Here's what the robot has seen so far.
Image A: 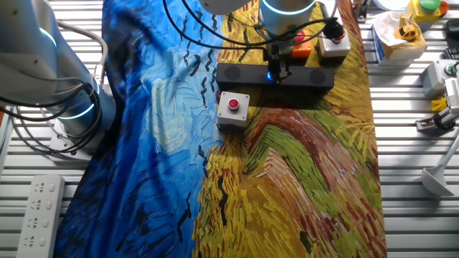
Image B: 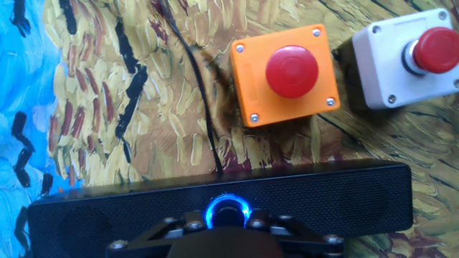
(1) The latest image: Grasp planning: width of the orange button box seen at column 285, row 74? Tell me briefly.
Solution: Approximately 7.9 centimeters.
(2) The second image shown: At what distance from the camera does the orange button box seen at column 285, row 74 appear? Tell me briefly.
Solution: 23.5 centimeters or so.
